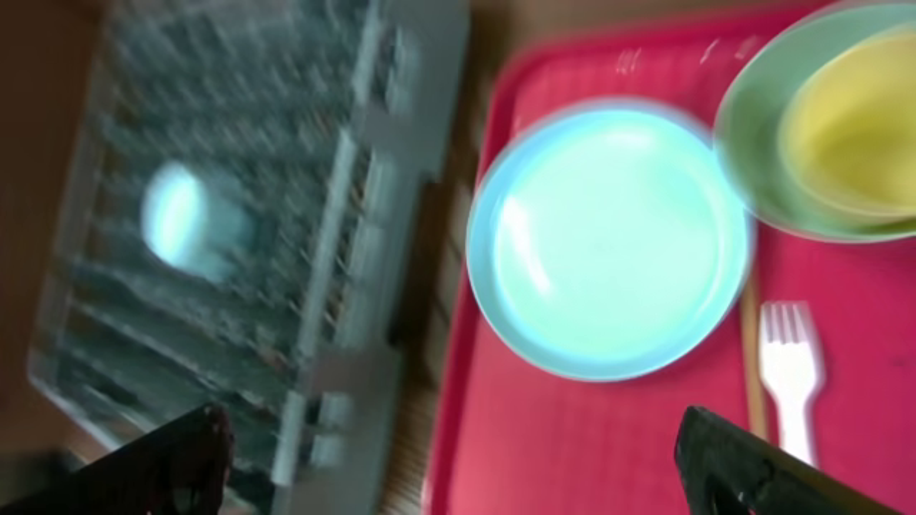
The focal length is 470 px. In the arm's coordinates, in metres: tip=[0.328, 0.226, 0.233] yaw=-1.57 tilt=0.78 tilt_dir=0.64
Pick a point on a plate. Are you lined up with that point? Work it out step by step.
Plate: pixel (608, 223)
Where the gripper would land if lowered vertically: (641, 368)
Gap right in the image ≈ -0.017 m
Gap up in the image ≈ 0.096 m
Image right, in the arm's axes = (cos(yaw), sin(yaw)) = (cos(-1.57), sin(-1.57)) = (0.001, -1.000)
Image up, in the arm's axes = (-sin(yaw), cos(yaw)) = (1.000, 0.001)
Move = gap right × image right + gap up × image up = -0.017 × (0.001, -1.000) + 0.096 × (1.000, 0.001) = (0.096, 0.017) m
Target = tip + move = (0.328, 0.226) + (0.096, 0.017) = (0.424, 0.243) m
Length of the move = √(0.096² + 0.017²) = 0.097 m
Lined up (within 0.02 m)? 0.097 ≥ 0.02, so no
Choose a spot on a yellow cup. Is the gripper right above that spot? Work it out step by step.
Yellow cup: pixel (848, 128)
Where the gripper would land if lowered vertically: (641, 368)
Gap right in the image ≈ 0.102 m
Gap up in the image ≈ 0.109 m
Image right, in the arm's axes = (cos(yaw), sin(yaw)) = (cos(-1.57), sin(-1.57)) = (0.001, -1.000)
Image up, in the arm's axes = (-sin(yaw), cos(yaw)) = (1.000, 0.001)
Move = gap right × image right + gap up × image up = 0.102 × (0.001, -1.000) + 0.109 × (1.000, 0.001) = (0.109, -0.102) m
Target = tip + move = (0.328, 0.226) + (0.109, -0.102) = (0.437, 0.124) m
Length of the move = √(0.109² + (-0.102)²) = 0.149 m
Lined up (within 0.02 m)? 0.149 ≥ 0.02, so no
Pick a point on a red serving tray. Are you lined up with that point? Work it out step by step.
Red serving tray: pixel (554, 445)
Where the gripper would land if lowered vertically: (641, 368)
Gap right in the image ≈ -0.063 m
Gap up in the image ≈ -0.056 m
Image right, in the arm's axes = (cos(yaw), sin(yaw)) = (cos(-1.57), sin(-1.57)) = (0.001, -1.000)
Image up, in the arm's axes = (-sin(yaw), cos(yaw)) = (1.000, 0.001)
Move = gap right × image right + gap up × image up = -0.063 × (0.001, -1.000) + (-0.056) × (1.000, 0.001) = (-0.056, 0.063) m
Target = tip + move = (0.328, 0.226) + (-0.056, 0.063) = (0.272, 0.289) m
Length of the move = √((-0.056)² + 0.063²) = 0.084 m
Lined up (within 0.02 m)? 0.084 ≥ 0.02, so no
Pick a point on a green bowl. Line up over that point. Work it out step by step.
Green bowl: pixel (825, 35)
Where the gripper would land if lowered vertically: (641, 368)
Gap right in the image ≈ 0.104 m
Gap up in the image ≈ 0.170 m
Image right, in the arm's axes = (cos(yaw), sin(yaw)) = (cos(-1.57), sin(-1.57)) = (0.001, -1.000)
Image up, in the arm's axes = (-sin(yaw), cos(yaw)) = (1.000, 0.001)
Move = gap right × image right + gap up × image up = 0.104 × (0.001, -1.000) + 0.170 × (1.000, 0.001) = (0.170, -0.104) m
Target = tip + move = (0.328, 0.226) + (0.170, -0.104) = (0.498, 0.122) m
Length of the move = √(0.170² + (-0.104)²) = 0.199 m
Already lined up (within 0.02 m)? 0.199 ≥ 0.02, so no
